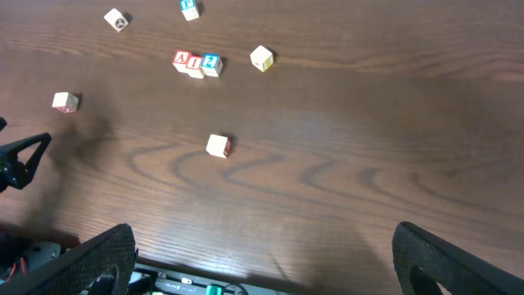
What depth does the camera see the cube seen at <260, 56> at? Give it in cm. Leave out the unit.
49.4
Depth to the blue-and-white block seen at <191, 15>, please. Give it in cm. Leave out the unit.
57.2
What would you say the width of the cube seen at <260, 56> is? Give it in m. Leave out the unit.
0.037
